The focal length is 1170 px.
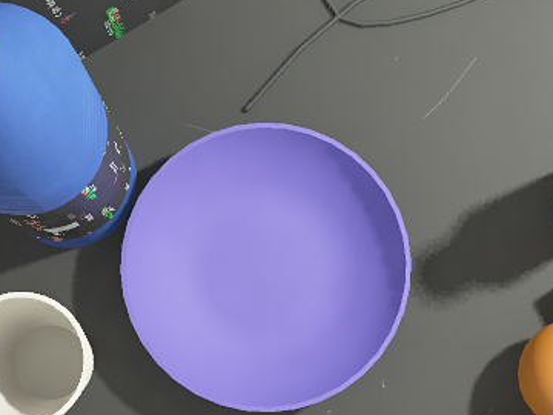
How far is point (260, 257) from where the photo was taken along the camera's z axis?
758 mm

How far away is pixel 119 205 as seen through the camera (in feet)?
2.358

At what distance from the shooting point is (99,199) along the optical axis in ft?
2.153

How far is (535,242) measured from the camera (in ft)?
2.517

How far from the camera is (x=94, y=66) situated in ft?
2.552

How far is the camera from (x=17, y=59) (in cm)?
49.6

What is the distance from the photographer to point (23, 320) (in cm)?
71.6

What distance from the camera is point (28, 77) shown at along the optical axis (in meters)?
0.501
